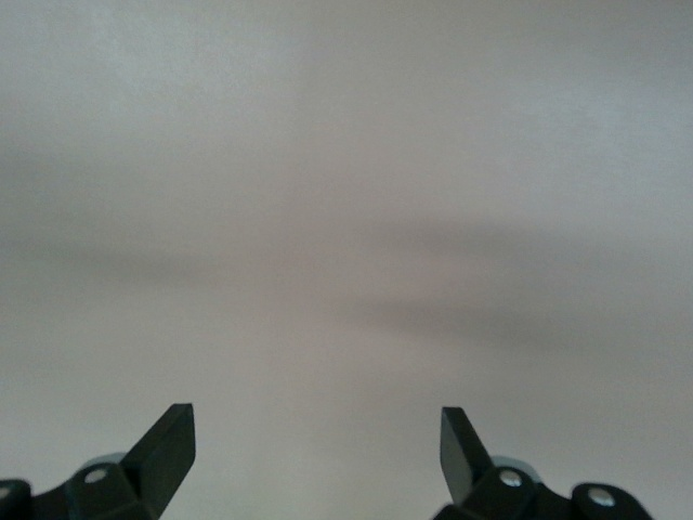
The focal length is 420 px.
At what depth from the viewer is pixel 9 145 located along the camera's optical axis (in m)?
0.412

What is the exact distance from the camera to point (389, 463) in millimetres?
532

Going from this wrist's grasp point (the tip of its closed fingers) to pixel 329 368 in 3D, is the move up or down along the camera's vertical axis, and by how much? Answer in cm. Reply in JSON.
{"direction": "down", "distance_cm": 6.6}

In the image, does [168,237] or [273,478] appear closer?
[168,237]

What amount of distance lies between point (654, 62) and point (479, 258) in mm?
245

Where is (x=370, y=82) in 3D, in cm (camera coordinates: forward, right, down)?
(39.9, 2.1, -17.1)

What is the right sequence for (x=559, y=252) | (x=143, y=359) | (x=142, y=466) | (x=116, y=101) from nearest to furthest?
(x=142, y=466) < (x=116, y=101) < (x=559, y=252) < (x=143, y=359)

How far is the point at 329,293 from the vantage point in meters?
0.465

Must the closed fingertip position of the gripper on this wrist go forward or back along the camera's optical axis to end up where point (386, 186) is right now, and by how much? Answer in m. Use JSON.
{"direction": "forward", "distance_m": 0.267}

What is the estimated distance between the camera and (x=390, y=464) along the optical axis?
532 mm

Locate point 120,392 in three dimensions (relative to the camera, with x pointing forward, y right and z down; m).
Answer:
(0.497, -0.273, 0.157)

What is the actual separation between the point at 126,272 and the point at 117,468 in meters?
0.393

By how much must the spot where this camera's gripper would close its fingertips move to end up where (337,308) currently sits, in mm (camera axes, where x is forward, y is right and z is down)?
(307, -3, -8)

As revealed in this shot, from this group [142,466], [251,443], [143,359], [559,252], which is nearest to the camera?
[142,466]

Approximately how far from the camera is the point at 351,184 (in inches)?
16.93

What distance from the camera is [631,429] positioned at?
1.699 feet

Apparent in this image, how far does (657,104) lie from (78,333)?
65.6 cm

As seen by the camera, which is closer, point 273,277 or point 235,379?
point 273,277

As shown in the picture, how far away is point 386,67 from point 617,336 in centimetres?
39.5

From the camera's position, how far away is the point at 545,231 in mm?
444

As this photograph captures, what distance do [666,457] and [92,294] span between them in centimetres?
72.5

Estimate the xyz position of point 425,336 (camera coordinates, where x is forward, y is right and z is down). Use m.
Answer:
(0.482, 0.087, 0.086)

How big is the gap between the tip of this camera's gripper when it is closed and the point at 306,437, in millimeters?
393

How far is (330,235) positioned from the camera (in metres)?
0.446

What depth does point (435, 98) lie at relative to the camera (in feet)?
1.326

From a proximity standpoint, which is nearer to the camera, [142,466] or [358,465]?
[142,466]

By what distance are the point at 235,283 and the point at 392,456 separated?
295 mm
